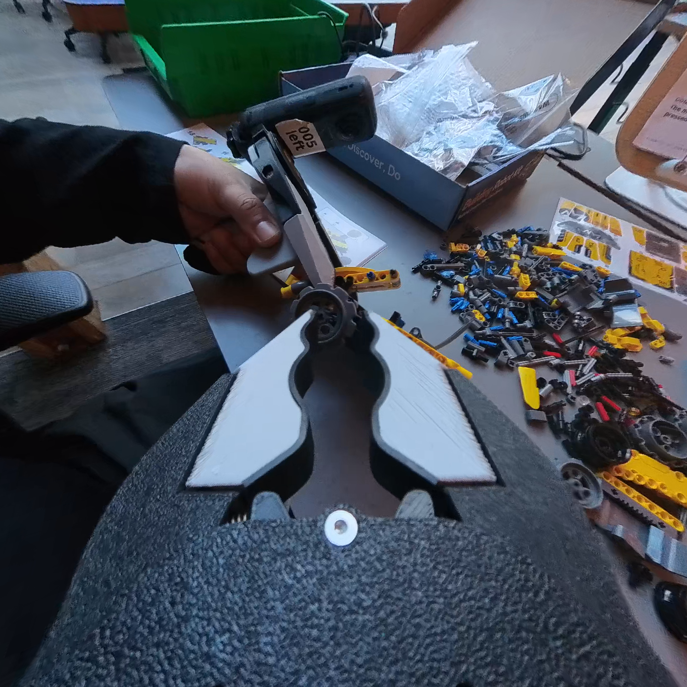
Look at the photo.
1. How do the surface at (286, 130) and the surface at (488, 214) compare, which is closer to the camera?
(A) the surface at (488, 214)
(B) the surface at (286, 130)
(B)
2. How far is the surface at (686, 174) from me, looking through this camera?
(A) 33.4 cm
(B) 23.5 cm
(A)
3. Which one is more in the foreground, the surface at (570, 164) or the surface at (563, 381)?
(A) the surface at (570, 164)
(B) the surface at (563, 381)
(B)
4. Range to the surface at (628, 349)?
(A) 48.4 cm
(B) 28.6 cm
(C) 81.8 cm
(B)
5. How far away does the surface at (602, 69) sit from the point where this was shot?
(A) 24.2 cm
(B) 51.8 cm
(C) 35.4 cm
(C)
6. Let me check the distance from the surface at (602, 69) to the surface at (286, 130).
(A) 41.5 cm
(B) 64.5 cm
(A)
